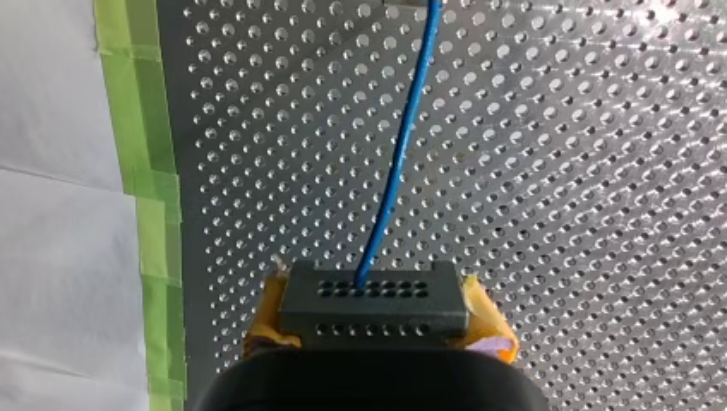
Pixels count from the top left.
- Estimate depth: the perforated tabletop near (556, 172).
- 396 mm
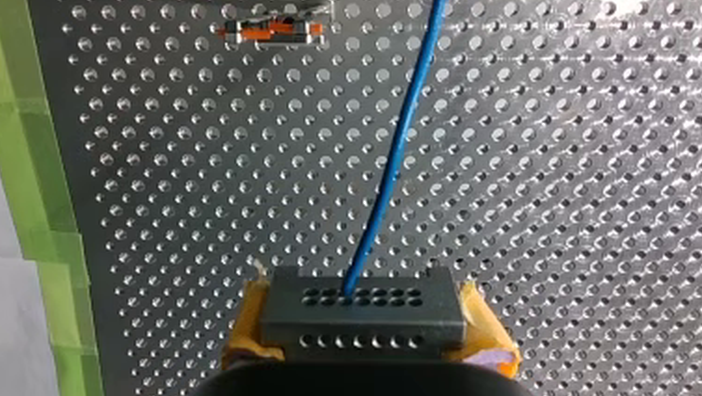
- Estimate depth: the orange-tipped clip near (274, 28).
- 218 mm
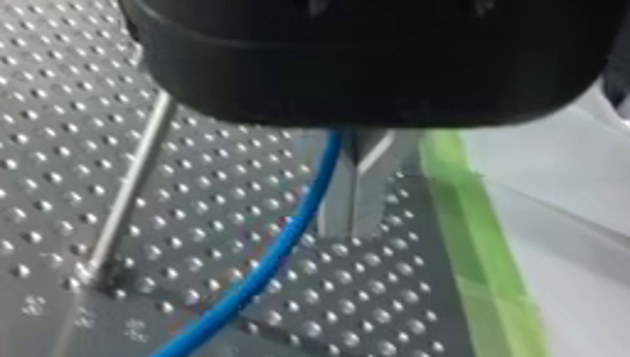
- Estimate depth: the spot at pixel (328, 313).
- 359 mm
